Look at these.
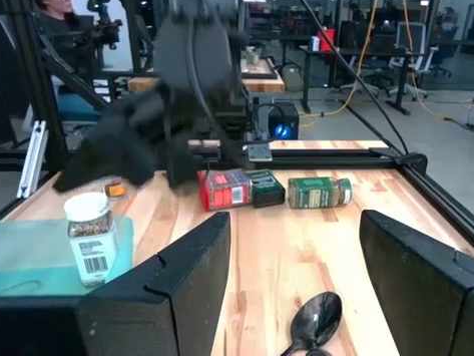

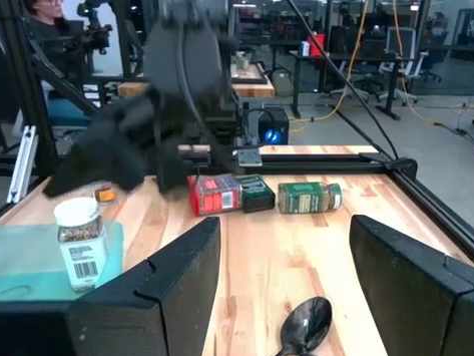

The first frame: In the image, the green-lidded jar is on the right.
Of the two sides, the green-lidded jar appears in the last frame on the right.
